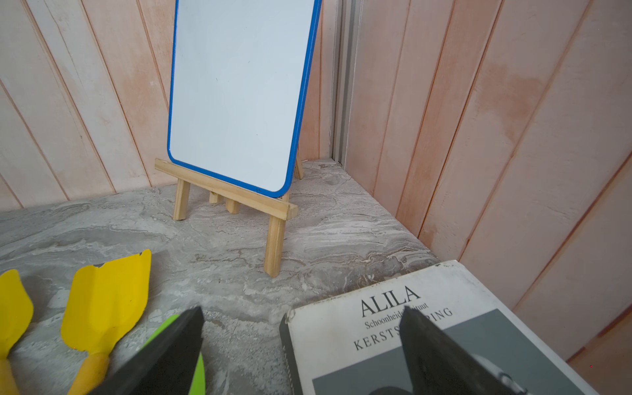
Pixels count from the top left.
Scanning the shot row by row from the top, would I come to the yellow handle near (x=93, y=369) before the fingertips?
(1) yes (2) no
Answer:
2
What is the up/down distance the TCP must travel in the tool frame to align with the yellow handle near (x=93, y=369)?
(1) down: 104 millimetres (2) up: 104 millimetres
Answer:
1
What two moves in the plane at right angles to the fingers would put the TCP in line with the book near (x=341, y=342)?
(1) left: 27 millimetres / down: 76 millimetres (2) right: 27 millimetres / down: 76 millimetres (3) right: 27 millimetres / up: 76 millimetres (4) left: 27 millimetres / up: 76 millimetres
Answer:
2
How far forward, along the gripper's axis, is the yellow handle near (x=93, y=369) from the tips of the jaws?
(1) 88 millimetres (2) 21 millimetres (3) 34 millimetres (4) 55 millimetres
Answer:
3
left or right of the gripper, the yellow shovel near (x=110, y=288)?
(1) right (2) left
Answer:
2
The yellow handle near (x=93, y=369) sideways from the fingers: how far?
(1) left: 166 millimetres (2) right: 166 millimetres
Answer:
1
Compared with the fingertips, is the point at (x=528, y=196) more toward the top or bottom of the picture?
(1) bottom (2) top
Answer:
2
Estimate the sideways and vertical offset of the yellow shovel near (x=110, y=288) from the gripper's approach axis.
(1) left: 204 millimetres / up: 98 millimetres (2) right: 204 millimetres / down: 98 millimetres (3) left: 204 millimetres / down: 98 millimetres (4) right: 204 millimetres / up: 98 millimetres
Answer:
3
